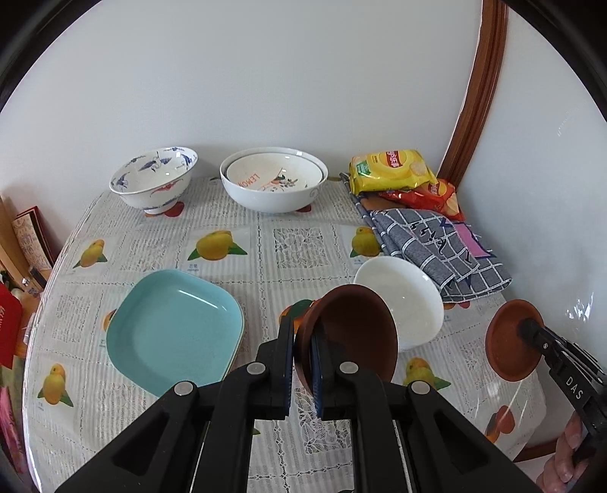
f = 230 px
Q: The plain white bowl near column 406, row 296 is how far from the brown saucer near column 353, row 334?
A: Approx. 0.192 metres
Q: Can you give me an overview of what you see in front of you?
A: I see a table covered with a printed, fruit-patterned cloth, holding several bowls, a squarish dish, a folded patterned cloth and some snack-style packets. My gripper is at a brown bowl near the front, and on the right a second gripper, with a hand near it, is at a small brown round dish.
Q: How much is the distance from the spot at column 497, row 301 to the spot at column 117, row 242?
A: Approx. 0.726 metres
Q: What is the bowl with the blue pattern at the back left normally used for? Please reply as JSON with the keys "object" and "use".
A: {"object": "patterned bowl", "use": "holding or serving food"}
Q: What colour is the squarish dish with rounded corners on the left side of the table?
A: It is a light teal colour.
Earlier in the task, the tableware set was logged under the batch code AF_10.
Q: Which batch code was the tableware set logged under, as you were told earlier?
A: The tableware set was logged under batch code AF_10.
